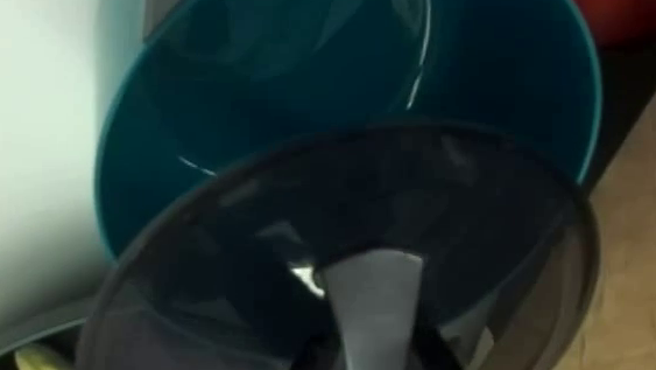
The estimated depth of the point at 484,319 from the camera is 18 cm.
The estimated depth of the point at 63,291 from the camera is 29 cm.
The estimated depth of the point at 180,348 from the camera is 17 cm.
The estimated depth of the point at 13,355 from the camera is 28 cm.
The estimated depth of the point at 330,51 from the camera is 26 cm.
